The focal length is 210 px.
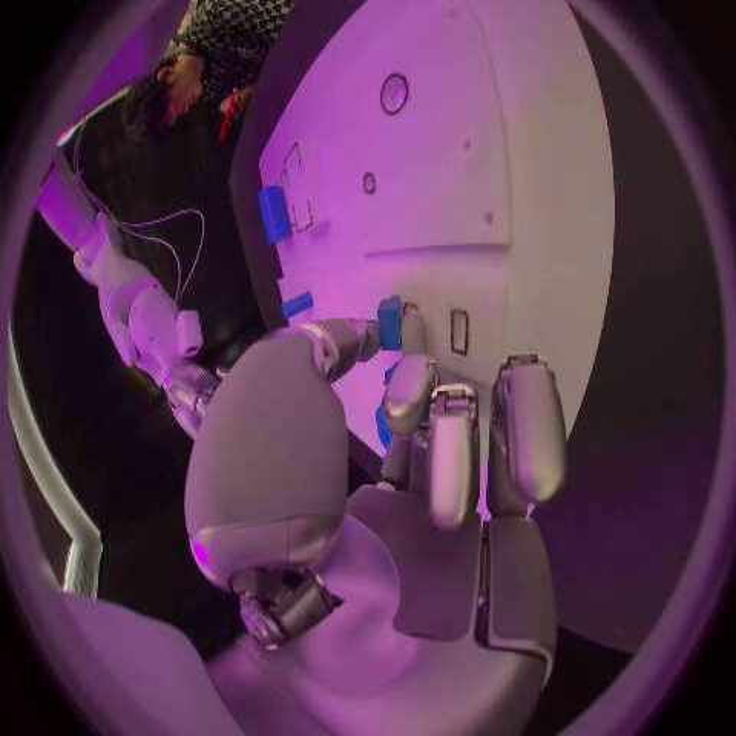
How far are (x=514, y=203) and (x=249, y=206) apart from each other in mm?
457

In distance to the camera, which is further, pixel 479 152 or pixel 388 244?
pixel 388 244

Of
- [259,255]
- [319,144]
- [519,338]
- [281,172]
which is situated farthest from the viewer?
[259,255]

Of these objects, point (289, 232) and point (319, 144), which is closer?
point (319, 144)

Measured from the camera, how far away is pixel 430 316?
13.2 centimetres

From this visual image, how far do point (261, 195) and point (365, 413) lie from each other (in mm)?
263

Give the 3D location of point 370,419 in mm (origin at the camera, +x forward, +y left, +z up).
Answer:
(268, 0, -53)

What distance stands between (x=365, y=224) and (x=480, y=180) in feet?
0.28

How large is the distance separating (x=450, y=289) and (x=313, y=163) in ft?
0.48

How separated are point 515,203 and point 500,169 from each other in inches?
0.59

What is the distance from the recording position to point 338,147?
128 mm

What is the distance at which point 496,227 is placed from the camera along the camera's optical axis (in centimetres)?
8.1

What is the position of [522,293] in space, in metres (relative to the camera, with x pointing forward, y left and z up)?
(0.088, -0.079, 0.031)

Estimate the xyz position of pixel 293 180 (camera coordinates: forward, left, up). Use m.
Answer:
(0.166, 0.076, 0.150)

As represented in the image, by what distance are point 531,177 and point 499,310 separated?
0.06 meters

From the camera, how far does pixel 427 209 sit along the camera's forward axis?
10.3 cm

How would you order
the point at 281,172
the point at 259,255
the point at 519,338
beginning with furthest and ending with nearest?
the point at 259,255
the point at 281,172
the point at 519,338

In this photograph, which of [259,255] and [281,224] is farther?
[259,255]

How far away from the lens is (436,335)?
133mm

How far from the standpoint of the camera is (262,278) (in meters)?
0.40

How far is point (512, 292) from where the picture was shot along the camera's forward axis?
9.2 centimetres

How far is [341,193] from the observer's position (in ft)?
0.48

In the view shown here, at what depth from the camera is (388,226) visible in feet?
0.41
